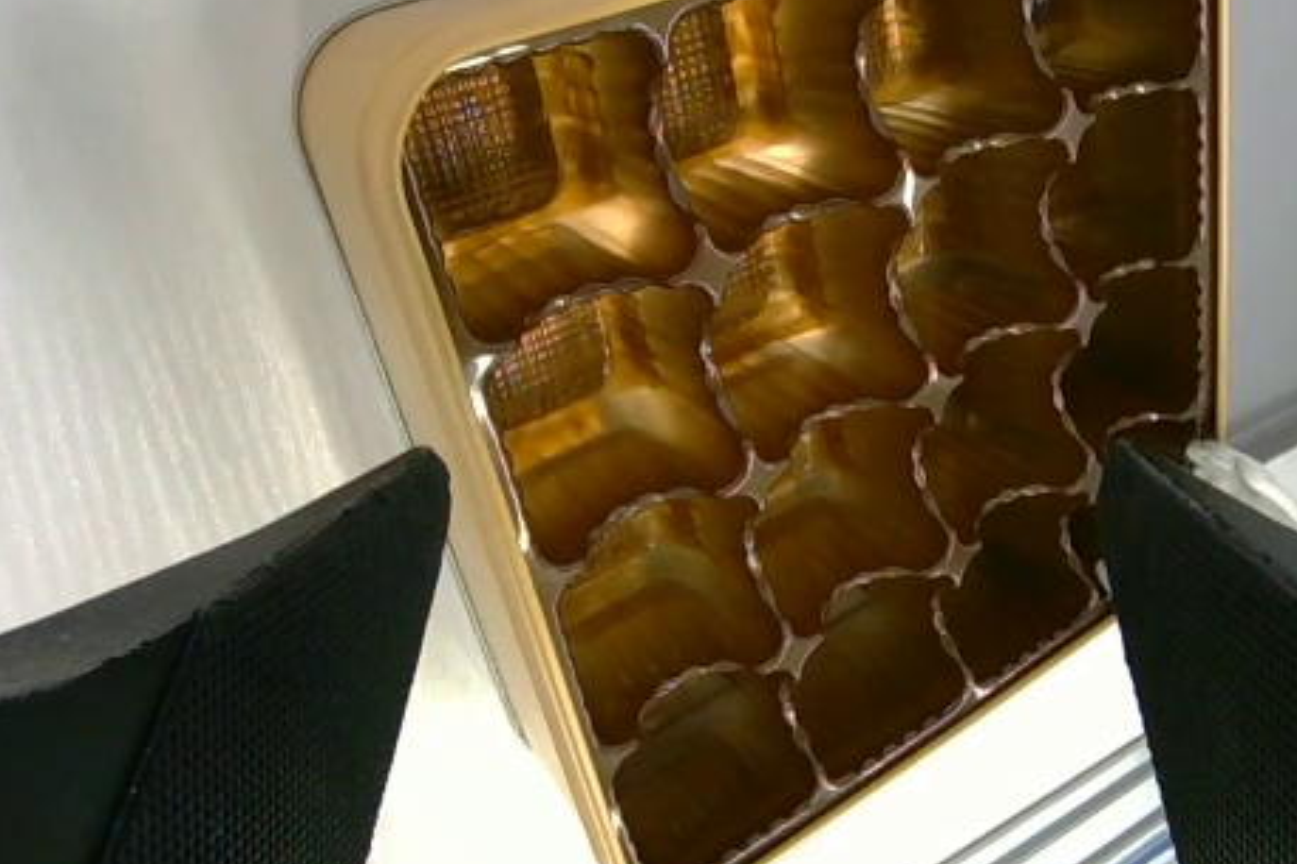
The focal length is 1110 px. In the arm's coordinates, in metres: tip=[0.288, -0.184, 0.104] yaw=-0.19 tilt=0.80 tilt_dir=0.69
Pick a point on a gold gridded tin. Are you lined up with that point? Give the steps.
Gold gridded tin: at (749, 117)
Going straight down, the gripper lands at: (505, 297)
Offset right in the image ≈ 0.048 m
Offset up in the image ≈ 0.036 m
Image right, in the arm's axes = (cos(yaw), sin(yaw)) = (cos(-0.19), sin(-0.19)) = (0.982, -0.189)
Image up, in the arm's axes = (-sin(yaw), cos(yaw)) = (0.189, 0.982)
Move = offset right × image right + offset up × image up = 0.048 × (0.982, -0.189) + 0.036 × (0.189, 0.982) = (0.054, 0.026) m
New position = tip + move = (0.288, -0.184) + (0.054, 0.026) = (0.342, -0.158) m
Length of the move = √(0.054² + 0.026²) = 0.060 m
Lined up (within 0.02 m)? 0.060 ≥ 0.02, so no
